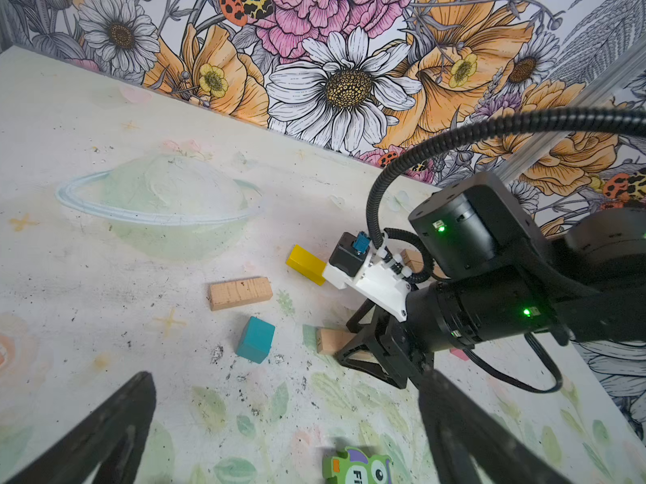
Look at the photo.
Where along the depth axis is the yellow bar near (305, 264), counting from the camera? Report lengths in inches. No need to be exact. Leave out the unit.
15

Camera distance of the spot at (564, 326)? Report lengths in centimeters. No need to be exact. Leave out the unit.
22

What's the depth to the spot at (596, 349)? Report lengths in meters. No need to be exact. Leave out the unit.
0.68

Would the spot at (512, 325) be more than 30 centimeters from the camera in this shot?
no

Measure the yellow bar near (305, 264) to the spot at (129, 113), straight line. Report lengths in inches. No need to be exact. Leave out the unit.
15

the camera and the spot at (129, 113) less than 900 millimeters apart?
yes

